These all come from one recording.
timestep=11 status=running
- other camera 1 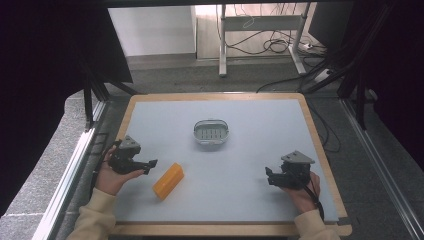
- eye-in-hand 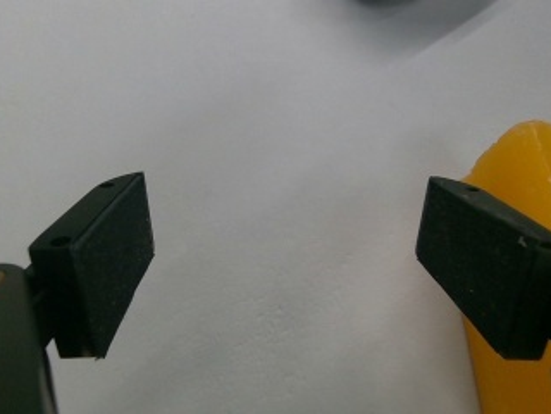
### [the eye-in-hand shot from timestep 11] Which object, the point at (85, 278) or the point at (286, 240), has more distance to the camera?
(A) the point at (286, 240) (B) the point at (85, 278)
A

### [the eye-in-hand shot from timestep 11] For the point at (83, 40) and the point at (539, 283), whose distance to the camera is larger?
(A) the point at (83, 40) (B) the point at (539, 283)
A

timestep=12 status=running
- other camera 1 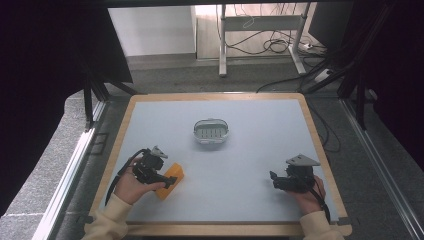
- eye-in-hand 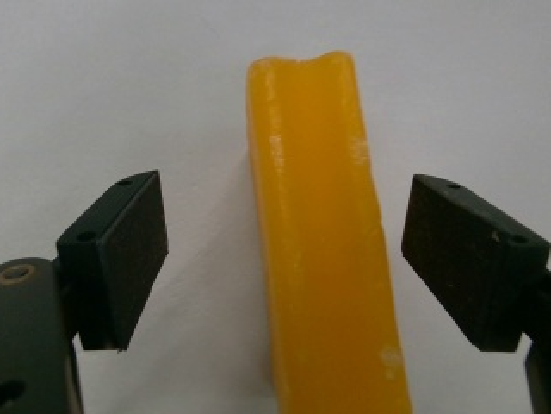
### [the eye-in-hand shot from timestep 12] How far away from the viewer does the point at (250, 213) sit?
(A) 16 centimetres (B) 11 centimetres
A

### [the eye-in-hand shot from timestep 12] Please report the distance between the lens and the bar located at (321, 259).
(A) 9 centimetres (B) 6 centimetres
A

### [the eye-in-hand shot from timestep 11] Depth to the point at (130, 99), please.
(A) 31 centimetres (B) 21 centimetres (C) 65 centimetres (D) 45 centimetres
B

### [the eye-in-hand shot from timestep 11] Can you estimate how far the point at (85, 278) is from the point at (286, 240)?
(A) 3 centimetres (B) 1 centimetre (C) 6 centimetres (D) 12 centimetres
D

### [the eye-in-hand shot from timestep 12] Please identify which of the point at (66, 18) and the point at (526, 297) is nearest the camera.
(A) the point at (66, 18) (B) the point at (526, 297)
B

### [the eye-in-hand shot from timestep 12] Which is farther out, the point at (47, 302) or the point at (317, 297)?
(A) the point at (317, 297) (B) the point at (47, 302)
A

